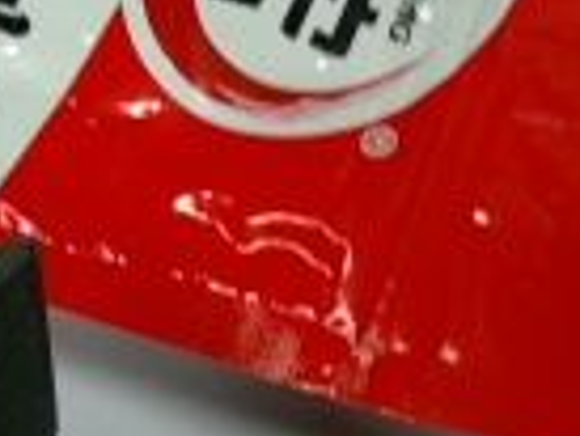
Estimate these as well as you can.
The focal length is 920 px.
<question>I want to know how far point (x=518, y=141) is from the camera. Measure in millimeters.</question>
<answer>Point (x=518, y=141) sits 127mm from the camera.</answer>
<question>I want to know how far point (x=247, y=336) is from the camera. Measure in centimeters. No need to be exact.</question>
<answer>In camera coordinates, point (x=247, y=336) has a depth of 12cm.</answer>
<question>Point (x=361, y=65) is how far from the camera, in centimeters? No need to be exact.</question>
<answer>The distance from the camera to point (x=361, y=65) is 14cm.</answer>
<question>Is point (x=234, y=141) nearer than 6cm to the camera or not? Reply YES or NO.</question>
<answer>NO</answer>
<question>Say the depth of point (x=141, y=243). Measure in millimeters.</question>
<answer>Looking through the camera, point (x=141, y=243) is about 127mm away.</answer>
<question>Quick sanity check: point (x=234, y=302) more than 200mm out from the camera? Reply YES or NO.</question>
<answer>NO</answer>
